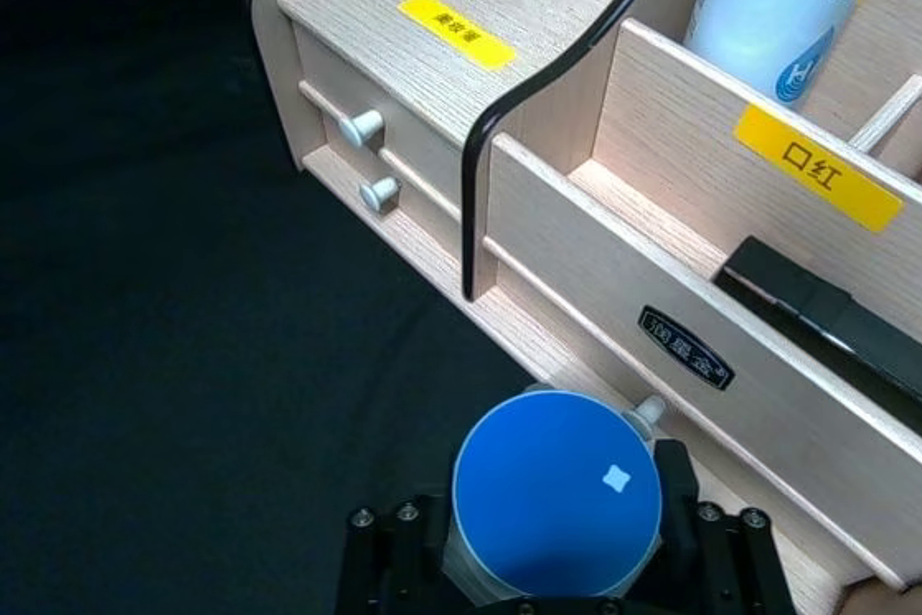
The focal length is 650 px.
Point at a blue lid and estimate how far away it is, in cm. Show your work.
Pixel: (555, 475)
Edge pixels: (454, 493), (660, 493)
Size in the image = 660 - 454 = 206 px
True size ≈ 4.7 cm
Distance = focal length · true size / size in the image = 650 · 4.7 / 206 = 14.8 cm
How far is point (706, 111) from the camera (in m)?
0.199
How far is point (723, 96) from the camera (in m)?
0.191
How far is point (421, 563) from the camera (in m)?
0.128
